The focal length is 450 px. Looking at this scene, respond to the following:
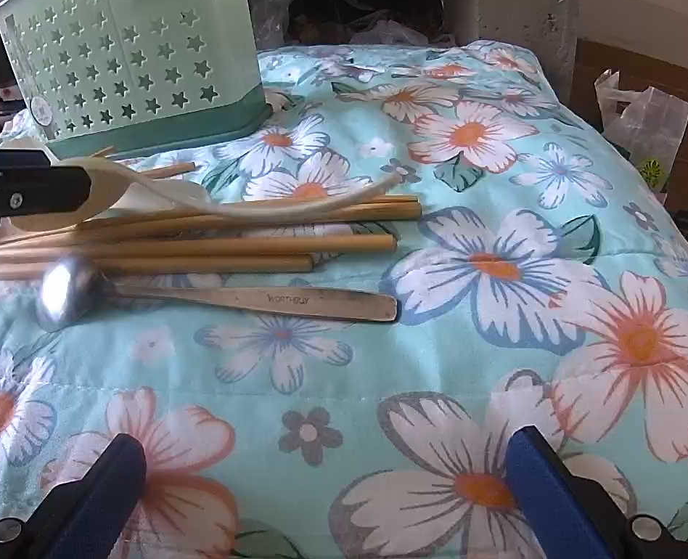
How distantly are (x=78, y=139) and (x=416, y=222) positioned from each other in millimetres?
245

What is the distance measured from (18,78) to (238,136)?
0.609 ft

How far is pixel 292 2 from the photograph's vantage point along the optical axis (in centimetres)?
57.4

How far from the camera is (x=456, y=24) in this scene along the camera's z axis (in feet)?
1.789

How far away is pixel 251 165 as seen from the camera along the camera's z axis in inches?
8.48

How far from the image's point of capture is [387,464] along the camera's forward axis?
106 mm

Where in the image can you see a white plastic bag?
[647,123]

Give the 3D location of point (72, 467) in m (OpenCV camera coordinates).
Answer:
(-0.083, 0.056, 0.109)

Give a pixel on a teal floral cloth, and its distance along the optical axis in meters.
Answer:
[400,342], 0.138 meters

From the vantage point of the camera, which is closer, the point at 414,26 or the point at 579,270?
the point at 579,270

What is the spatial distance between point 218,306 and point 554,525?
13.0 centimetres

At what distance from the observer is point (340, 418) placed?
4.69 inches

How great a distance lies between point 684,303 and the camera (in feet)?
0.419

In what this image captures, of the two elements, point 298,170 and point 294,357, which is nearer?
point 294,357

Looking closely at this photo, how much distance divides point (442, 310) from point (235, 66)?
19.2 cm

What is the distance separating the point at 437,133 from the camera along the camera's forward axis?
234mm

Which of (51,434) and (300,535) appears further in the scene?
(51,434)

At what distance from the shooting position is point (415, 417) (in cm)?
11.6

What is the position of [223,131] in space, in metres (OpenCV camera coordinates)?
(-0.072, -0.091, 0.254)
